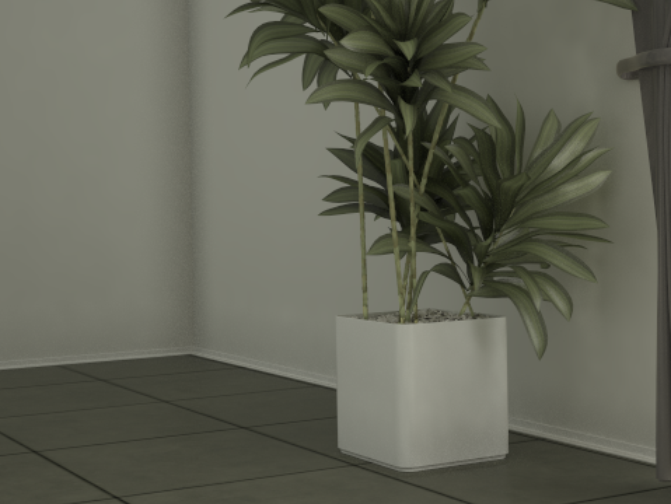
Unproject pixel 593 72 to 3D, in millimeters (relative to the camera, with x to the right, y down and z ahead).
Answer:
(660, -462, 3187)

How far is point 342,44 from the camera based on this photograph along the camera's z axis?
2.71m

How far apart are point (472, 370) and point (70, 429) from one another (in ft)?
4.14

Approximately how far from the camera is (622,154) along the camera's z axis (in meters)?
3.11

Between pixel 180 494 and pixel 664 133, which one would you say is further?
pixel 180 494

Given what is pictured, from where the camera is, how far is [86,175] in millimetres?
5151

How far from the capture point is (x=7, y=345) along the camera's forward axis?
5.00 metres

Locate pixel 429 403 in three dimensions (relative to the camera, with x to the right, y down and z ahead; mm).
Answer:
(224, 363, 2974)

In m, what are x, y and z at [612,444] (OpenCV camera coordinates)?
(0.70, 0.49, 3.17)

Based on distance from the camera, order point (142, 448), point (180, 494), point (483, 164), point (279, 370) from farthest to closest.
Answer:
point (279, 370) > point (142, 448) > point (483, 164) > point (180, 494)

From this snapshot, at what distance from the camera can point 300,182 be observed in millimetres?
4542

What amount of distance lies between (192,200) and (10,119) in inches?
34.1

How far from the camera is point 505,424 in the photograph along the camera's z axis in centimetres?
309

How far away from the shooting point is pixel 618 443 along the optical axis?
3.15m

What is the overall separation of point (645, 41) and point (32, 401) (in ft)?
7.81

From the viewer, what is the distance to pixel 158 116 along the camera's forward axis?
531cm

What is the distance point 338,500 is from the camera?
2685 millimetres

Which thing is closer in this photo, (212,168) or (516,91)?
(516,91)

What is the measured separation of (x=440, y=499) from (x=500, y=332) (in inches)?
21.4

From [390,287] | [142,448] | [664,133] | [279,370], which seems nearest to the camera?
[664,133]

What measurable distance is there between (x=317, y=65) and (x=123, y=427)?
1.20 m

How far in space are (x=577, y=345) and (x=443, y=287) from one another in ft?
2.01

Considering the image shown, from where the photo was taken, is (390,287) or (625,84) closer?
(625,84)
